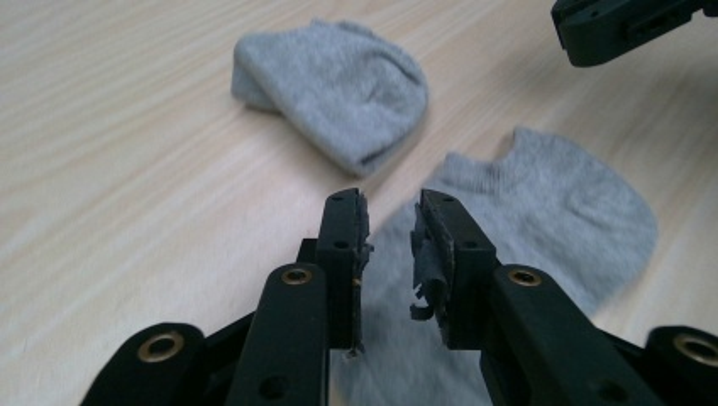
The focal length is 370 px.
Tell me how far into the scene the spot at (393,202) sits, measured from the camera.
15.7 cm.
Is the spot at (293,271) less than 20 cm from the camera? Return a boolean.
True
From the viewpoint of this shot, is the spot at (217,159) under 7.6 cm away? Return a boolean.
False
